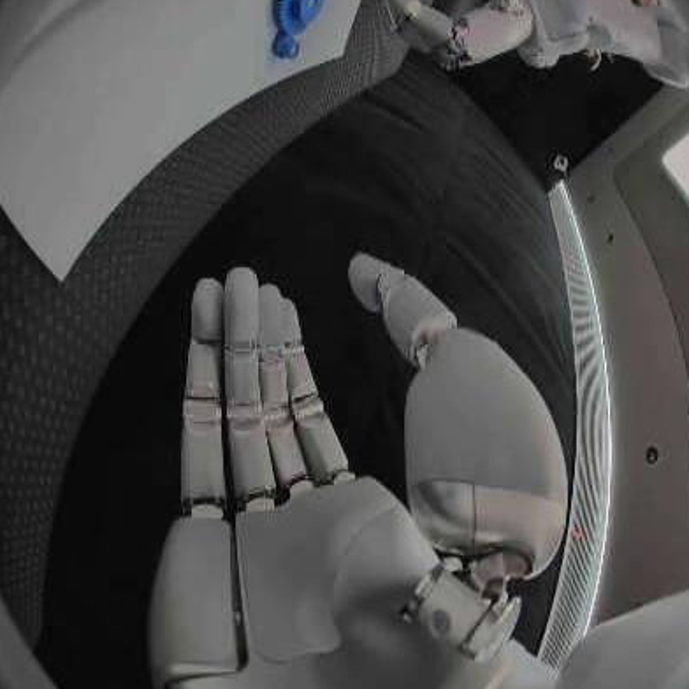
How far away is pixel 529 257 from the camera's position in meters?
1.318

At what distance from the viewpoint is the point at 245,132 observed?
0.655ft

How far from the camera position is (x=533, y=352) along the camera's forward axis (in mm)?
1068

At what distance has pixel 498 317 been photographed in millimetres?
995

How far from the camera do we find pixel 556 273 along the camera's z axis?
1.513 m

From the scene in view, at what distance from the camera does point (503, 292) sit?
41.90 inches

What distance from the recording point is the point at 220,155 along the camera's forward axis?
7.41 inches

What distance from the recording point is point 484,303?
97.2 centimetres

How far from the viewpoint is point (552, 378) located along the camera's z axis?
1116 millimetres
